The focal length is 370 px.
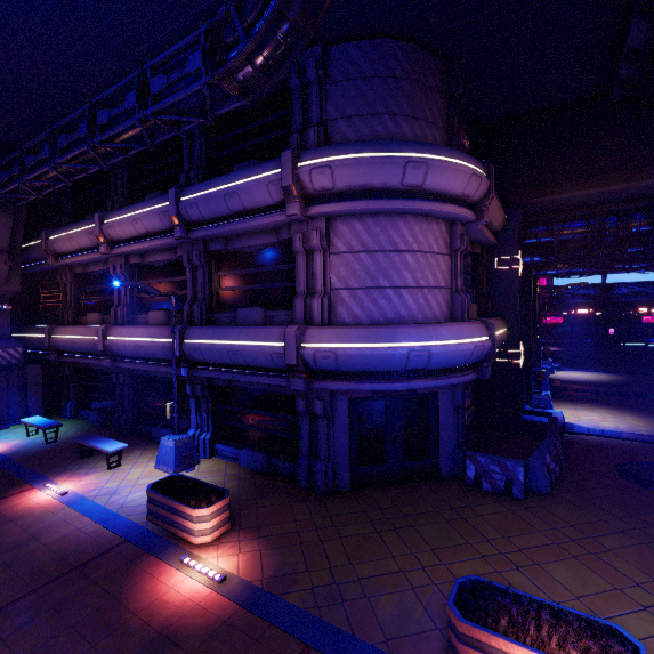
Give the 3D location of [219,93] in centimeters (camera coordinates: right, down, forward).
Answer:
(-245, -533, 810)

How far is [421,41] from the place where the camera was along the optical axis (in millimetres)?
10221

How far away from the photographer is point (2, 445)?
14507mm

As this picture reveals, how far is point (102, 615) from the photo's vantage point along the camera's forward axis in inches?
246

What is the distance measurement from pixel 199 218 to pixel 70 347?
1004 centimetres

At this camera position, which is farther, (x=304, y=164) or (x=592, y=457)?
(x=592, y=457)

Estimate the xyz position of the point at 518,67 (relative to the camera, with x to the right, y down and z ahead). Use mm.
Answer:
(6076, -8247, 11529)

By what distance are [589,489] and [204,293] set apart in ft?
43.1

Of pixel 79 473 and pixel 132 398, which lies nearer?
pixel 79 473

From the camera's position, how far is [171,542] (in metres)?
8.18

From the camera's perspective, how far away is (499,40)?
33.8ft

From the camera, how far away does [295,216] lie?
9.68m

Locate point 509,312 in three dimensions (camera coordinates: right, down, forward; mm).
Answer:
(7477, -635, 15178)

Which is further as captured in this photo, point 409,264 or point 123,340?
point 123,340

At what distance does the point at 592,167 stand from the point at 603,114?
189 centimetres

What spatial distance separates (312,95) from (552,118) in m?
10.0

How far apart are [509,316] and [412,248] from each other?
7.45 metres

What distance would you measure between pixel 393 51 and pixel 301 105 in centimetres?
280

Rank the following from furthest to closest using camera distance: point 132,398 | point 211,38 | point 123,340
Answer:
point 132,398 > point 123,340 > point 211,38

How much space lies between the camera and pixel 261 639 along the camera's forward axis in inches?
228

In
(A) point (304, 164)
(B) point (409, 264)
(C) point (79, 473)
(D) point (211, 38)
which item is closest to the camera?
(D) point (211, 38)

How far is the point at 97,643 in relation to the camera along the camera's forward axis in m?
5.74

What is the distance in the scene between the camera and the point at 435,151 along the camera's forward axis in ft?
30.1
